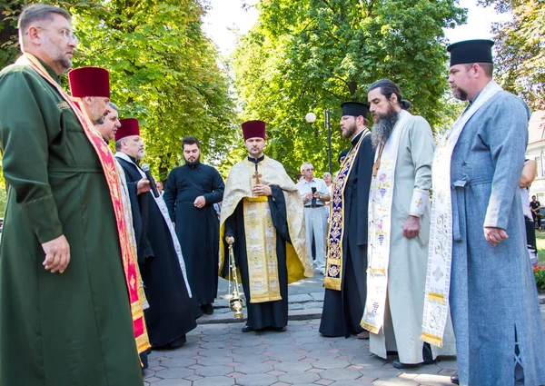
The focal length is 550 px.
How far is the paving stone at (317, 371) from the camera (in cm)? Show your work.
Opposite edges: (306, 371), (325, 370)
Real span ≈ 15.4 cm
Apparent span = √((325 − 306)² + (371 − 370)²) = 19 px
Distance from the camera = focal length × real span / apparent span = 550 × 15.4 / 19 = 445.8 cm
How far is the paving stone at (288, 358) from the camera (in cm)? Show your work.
Opposite edges: (269, 356), (303, 356)
Real span ≈ 31.7 cm
Apparent span = 303 − 269 = 34 px
Distance from the camera = focal length × real span / apparent span = 550 × 31.7 / 34 = 512.8 cm
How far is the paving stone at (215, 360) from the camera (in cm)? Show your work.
Opposite edges: (198, 359), (232, 359)
Real span ≈ 32.3 cm
Apparent span = 232 − 198 = 34 px
Distance from the camera = focal length × real span / apparent span = 550 × 32.3 / 34 = 522.5 cm
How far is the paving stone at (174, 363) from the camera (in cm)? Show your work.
Opposite edges: (157, 363), (194, 364)
Real span ≈ 34.6 cm
Apparent span = √((194 − 157)² + (364 − 363)²) = 37 px
Distance from the camera = focal length × real span / apparent span = 550 × 34.6 / 37 = 514.3 cm
